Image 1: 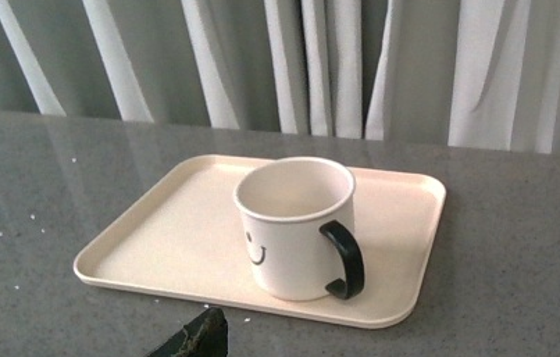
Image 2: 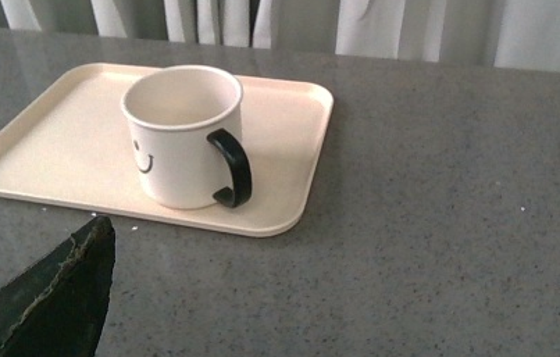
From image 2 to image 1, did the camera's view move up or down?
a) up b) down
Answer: a
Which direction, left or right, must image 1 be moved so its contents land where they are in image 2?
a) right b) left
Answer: b
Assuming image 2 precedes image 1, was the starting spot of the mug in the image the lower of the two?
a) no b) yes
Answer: a
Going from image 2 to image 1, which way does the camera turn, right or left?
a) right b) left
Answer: b
